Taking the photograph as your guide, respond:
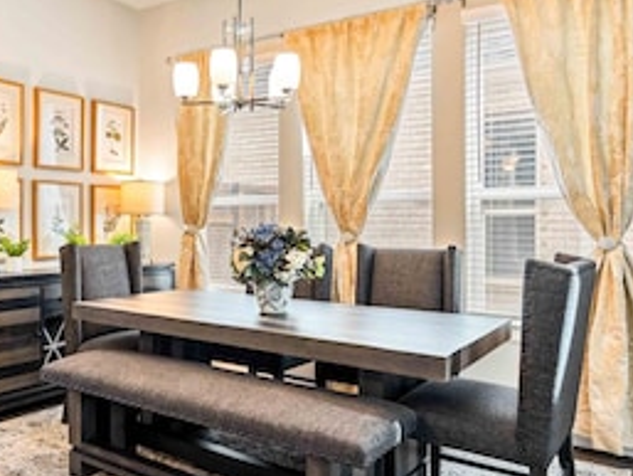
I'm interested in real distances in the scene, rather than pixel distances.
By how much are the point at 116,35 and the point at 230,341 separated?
3470mm

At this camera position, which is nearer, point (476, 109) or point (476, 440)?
point (476, 440)

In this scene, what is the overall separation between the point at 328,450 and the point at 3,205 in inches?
99.7

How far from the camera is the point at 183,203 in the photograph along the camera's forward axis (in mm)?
4821

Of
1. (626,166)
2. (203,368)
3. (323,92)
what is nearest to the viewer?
(203,368)

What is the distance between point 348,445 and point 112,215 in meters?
3.47

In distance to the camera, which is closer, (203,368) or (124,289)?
(203,368)

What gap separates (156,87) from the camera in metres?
5.07

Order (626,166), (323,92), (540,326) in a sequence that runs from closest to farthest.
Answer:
(540,326), (626,166), (323,92)

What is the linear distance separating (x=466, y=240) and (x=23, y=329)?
273 centimetres

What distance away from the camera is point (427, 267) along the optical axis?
3.35 m

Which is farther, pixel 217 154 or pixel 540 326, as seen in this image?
pixel 217 154

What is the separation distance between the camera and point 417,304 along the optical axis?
334 cm

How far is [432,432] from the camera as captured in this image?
238 centimetres

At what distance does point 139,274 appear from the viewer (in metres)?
3.65

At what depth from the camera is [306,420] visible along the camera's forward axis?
7.01 feet

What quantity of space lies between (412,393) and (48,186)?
3091mm

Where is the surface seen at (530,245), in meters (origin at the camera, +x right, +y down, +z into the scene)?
(1.12, 0.04, 3.76)

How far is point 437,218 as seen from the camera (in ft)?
13.0

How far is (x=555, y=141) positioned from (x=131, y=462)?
2.63m

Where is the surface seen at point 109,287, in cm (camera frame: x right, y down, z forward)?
(-120, 28, 342)

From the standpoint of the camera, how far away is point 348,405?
2.26m

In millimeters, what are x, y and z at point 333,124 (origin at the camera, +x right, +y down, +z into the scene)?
(61, -738, 4143)
